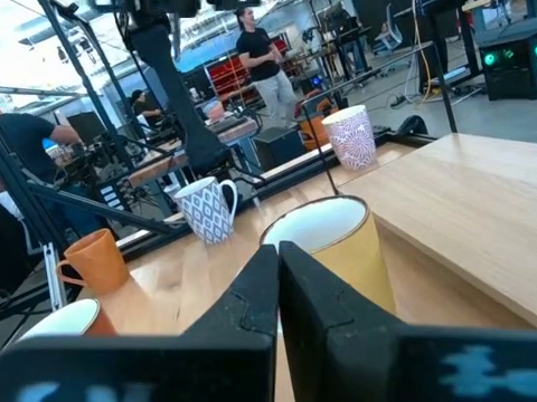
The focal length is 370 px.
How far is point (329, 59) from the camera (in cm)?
439.9
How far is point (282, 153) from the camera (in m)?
2.638
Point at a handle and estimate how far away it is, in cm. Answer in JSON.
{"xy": [229, 183], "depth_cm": 68.1}
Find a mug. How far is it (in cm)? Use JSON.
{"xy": [199, 199], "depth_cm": 64.2}
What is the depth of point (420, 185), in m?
0.437
